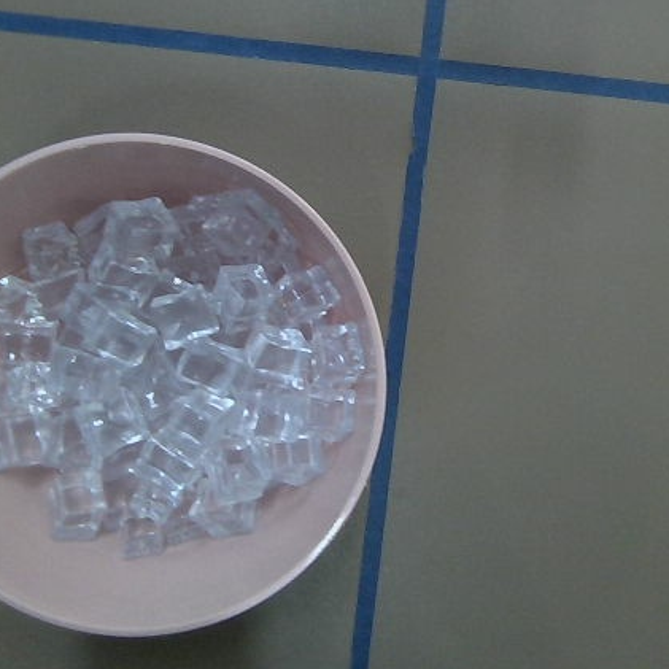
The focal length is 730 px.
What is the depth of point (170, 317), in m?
0.333
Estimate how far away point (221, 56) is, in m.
0.382
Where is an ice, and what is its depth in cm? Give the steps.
Pixel: (75, 491)
Opposite edges: (74, 471), (81, 539)
Apparent size = √((81 − 74)² + (539 − 471)²) = 68 px
Actual size ≈ 3.1 cm
Depth = focal length × actual size ÷ apparent size = 730 × 3.1 ÷ 68 = 33.3 cm
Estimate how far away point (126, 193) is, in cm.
33.2
